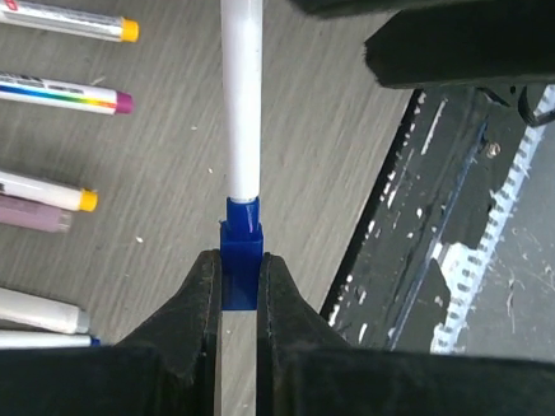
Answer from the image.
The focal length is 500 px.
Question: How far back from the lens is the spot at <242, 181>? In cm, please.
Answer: Roughly 13.0cm.

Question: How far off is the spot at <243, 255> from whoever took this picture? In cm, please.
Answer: I'd estimate 13.6cm.

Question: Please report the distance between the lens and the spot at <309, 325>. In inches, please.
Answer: 3.6in or so.

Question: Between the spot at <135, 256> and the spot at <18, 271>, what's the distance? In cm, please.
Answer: Approximately 5.4cm.

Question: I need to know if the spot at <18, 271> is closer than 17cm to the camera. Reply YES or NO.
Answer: NO

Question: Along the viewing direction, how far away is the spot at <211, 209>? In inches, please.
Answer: Depth: 10.2in.

